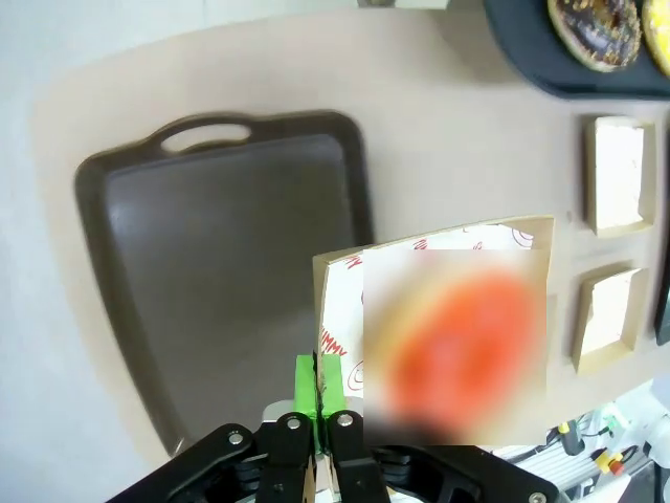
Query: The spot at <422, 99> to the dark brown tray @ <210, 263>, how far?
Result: 26.6 cm or so.
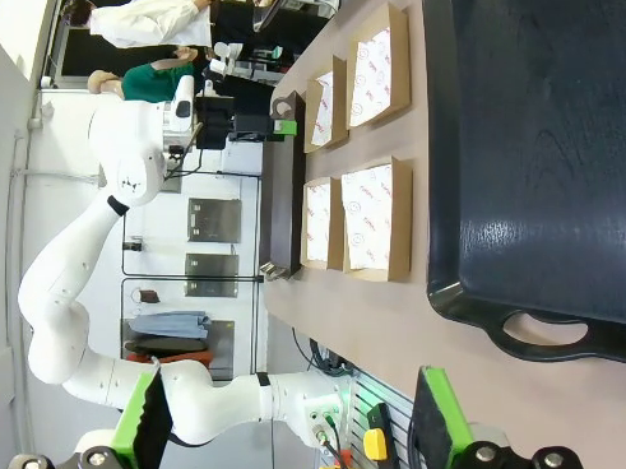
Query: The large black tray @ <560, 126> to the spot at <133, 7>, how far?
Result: 238.4 cm or so.
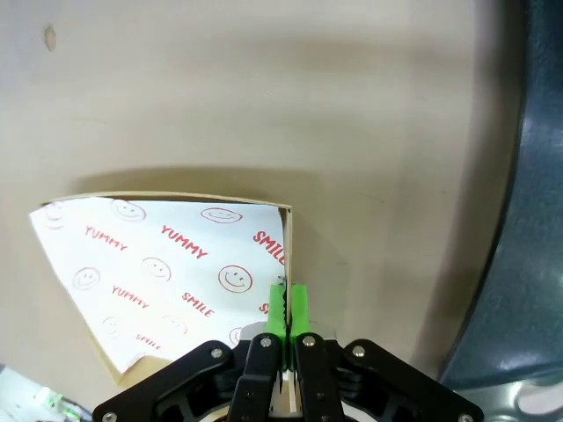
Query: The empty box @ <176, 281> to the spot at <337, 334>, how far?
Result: 9.5 cm or so.
